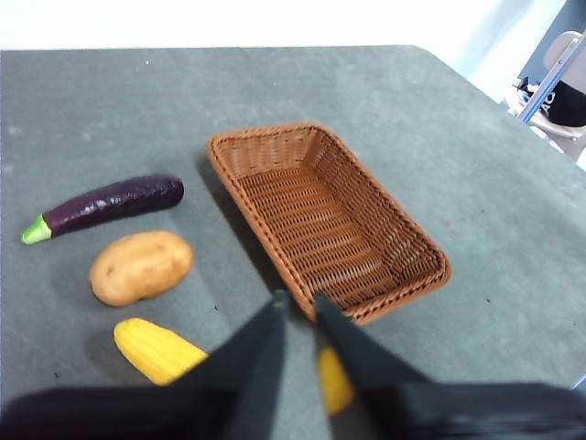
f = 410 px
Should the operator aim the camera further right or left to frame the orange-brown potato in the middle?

Left

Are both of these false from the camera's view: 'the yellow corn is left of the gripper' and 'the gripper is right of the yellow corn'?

No

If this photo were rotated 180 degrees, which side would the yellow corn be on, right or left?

Right

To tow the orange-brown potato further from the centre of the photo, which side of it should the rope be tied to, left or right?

Left

